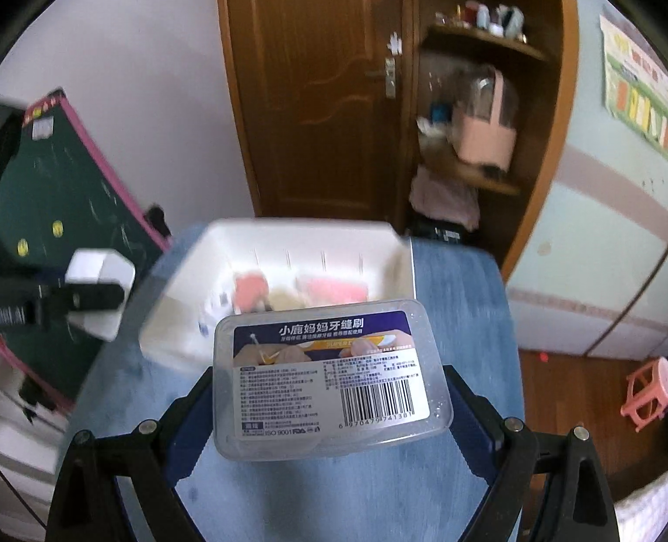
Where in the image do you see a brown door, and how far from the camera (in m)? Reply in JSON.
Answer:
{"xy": [310, 103], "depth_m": 1.085}

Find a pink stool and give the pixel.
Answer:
(651,391)

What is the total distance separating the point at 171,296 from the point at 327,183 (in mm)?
1185

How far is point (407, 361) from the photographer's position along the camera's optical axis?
0.095 m

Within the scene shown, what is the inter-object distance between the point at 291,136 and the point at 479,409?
54.43 inches

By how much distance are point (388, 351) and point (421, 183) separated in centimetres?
103.4

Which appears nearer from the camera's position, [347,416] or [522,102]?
[347,416]

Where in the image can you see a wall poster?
(638,86)

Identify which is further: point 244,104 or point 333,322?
point 244,104

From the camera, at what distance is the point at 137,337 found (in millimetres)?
346

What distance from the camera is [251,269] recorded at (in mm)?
441

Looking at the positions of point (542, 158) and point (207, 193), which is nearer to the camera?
point (542, 158)

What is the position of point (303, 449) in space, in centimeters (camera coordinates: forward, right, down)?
(7.5, -1.0, 5.9)

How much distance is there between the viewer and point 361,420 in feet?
0.267

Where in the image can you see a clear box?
[332,378]

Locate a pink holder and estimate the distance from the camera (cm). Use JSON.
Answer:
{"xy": [485, 138], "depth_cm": 61.2}

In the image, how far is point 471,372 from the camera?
0.956 ft

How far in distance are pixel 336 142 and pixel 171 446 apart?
4.355 ft

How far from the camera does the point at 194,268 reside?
1.167 ft

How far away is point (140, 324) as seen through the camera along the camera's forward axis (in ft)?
1.195

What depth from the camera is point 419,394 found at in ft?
0.286

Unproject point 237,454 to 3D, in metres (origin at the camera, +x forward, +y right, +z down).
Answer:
(0.073, -0.033, 0.062)
